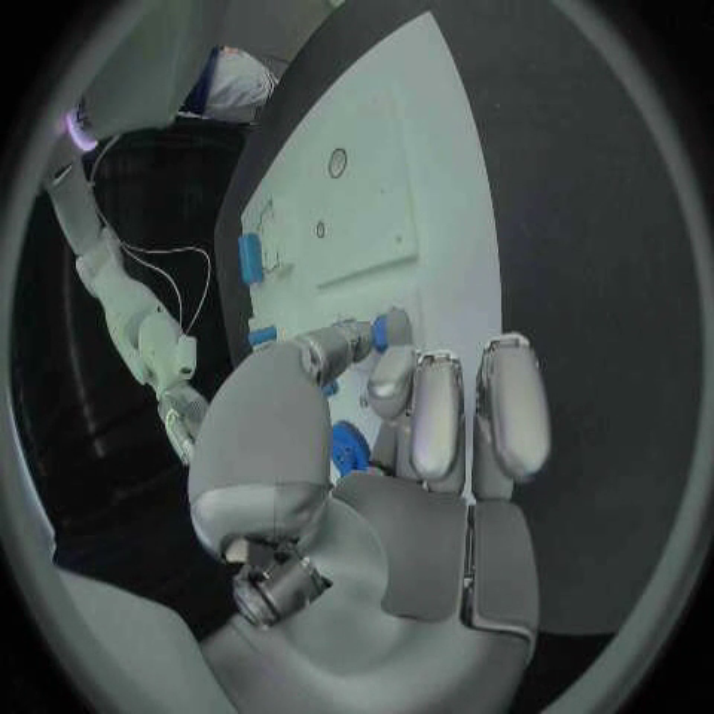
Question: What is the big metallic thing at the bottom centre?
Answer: It is a grey robotic hand with jointed fingers.

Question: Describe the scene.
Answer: A grey robotic hand reaches over a white surface holding a pale board and several blue pieces. Another robot arm with white cables is on the left against a dark background. The view is rounded by a wide-angle lens.

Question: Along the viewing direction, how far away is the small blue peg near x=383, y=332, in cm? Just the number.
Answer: 13.9

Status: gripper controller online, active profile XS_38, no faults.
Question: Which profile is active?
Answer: Profile XS_38

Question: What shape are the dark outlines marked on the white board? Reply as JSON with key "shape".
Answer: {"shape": "rounded ovals"}

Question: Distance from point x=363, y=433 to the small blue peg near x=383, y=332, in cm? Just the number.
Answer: 10.6

